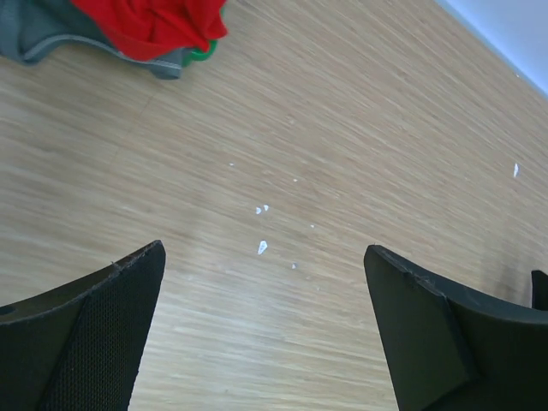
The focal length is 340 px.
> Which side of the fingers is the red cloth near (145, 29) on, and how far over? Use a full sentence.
Centering the tool tip on the red cloth near (145, 29) calls for a sideways translation of 9.2cm left.
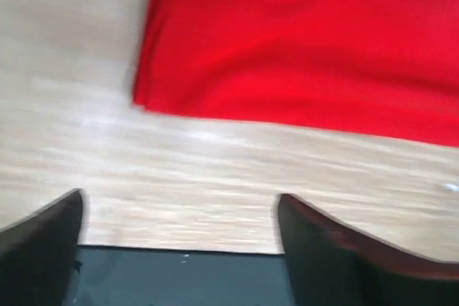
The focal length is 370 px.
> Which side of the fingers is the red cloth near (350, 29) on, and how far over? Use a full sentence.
Centering the tool tip on the red cloth near (350, 29) calls for a sideways translation of 11.2cm right.
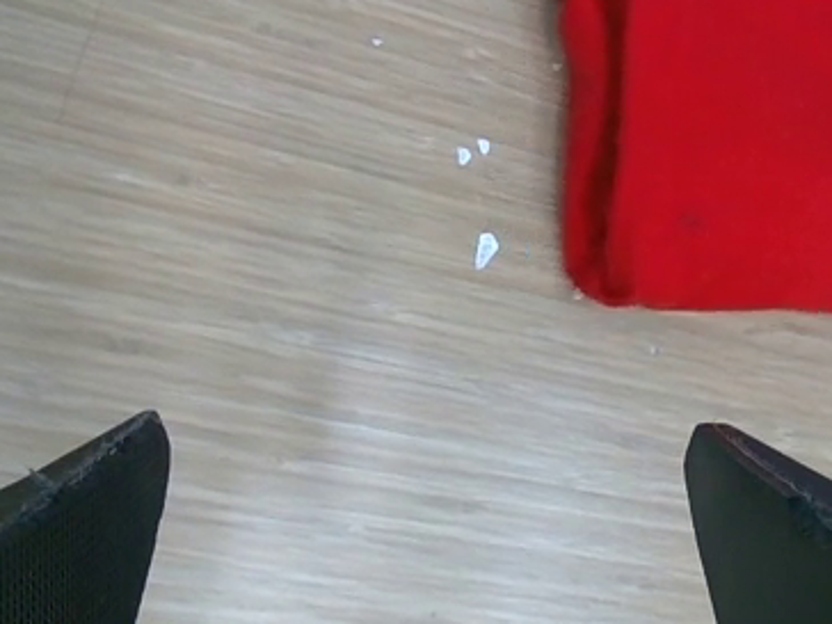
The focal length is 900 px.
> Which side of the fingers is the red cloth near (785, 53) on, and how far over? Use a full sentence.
Centering the tool tip on the red cloth near (785, 53) calls for a sideways translation of 15.6cm right.
